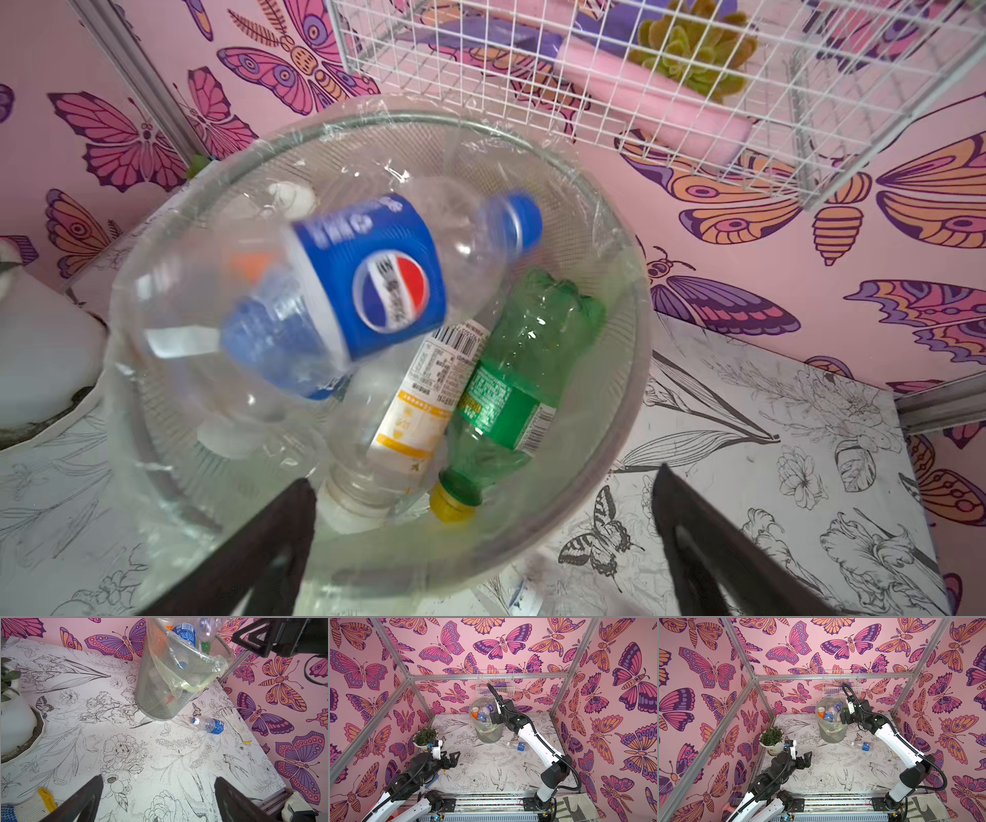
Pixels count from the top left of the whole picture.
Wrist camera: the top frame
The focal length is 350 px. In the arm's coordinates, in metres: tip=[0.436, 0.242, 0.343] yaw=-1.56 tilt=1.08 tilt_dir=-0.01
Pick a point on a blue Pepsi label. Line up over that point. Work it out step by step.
Blue Pepsi label: at (374, 287)
Where the gripper would land: (472, 548)
Offset right in the picture ≈ -0.054 m
Offset up in the picture ≈ 0.090 m
Picture right, in the arm's axes = (cos(yaw), sin(yaw)) = (cos(-1.56), sin(-1.56)) = (0.011, -1.000)
Picture up, in the arm's axes = (-sin(yaw), cos(yaw)) = (1.000, 0.011)
Move = offset right × picture right + offset up × picture up = -0.054 × (0.011, -1.000) + 0.090 × (1.000, 0.011) = (0.089, 0.055) m
Goal = tip + move = (0.436, 0.242) + (0.089, 0.055) = (0.525, 0.297) m
Length of the move = √(0.089² + 0.055²) = 0.105 m
Lined up to begin with (within 0.02 m)? 0.105 ≥ 0.02, so no
